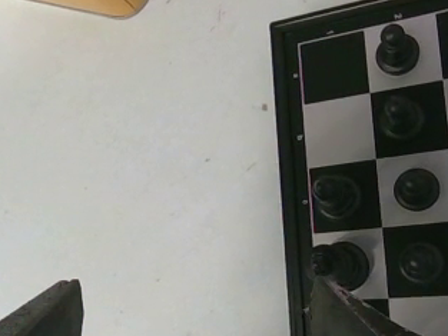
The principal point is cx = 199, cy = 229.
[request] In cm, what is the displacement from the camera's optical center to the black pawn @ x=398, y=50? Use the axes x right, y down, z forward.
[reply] 9.6, -8.6, 27.0
